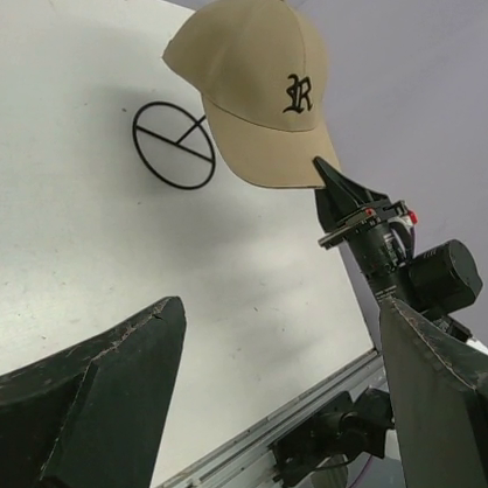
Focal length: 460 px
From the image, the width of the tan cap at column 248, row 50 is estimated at 162 millimetres.
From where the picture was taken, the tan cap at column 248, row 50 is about 488 millimetres away.
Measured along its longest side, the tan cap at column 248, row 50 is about 226 millimetres.
